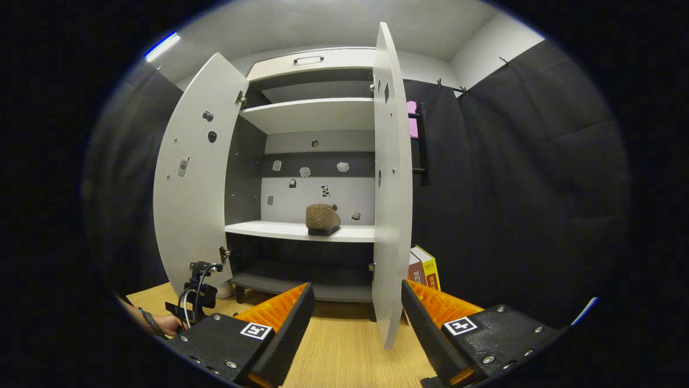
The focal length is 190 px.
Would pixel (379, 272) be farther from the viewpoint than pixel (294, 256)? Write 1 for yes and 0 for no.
0
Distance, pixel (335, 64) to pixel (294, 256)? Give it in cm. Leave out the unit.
86.2
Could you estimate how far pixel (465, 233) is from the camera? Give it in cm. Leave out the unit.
79.5
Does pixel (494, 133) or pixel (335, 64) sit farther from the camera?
pixel (494, 133)
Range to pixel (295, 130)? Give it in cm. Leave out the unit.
73.3
